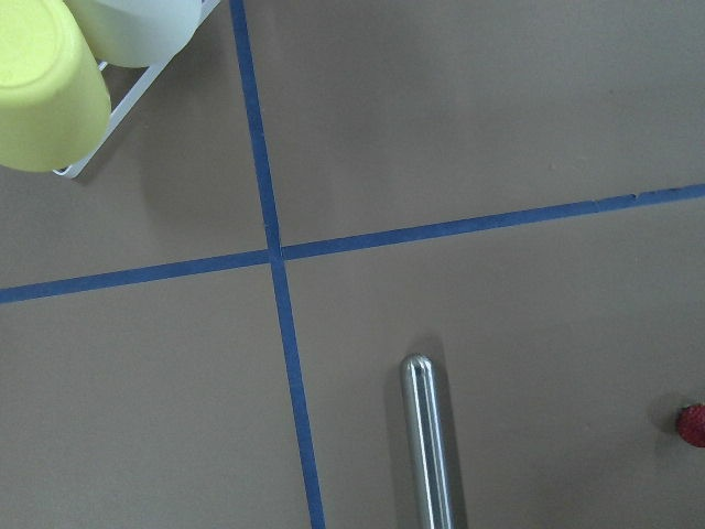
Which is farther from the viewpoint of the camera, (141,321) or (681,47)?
(681,47)

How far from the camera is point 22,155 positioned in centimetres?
24.9

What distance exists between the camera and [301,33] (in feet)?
1.171

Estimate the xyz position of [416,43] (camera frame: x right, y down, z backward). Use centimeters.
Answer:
(4.5, -15.9, -36.3)

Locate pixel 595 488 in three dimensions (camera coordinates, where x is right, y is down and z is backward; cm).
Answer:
(17.9, 16.3, -37.7)

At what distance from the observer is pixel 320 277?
36.1 cm

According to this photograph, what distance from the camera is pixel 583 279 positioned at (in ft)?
1.227

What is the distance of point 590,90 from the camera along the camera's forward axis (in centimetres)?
37.2

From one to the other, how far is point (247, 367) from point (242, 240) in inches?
3.49

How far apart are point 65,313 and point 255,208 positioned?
147 millimetres

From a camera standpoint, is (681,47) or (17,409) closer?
(17,409)

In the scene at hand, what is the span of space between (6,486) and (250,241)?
0.776 feet

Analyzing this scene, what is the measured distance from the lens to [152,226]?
35.2cm

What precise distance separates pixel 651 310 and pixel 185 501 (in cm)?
36.3

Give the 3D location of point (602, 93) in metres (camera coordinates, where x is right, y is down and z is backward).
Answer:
(0.181, -0.127, -0.373)

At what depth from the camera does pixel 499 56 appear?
367 millimetres

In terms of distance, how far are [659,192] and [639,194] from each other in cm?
1.5

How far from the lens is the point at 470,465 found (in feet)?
1.217

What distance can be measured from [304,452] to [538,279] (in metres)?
0.208

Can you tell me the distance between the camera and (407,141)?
36.3cm
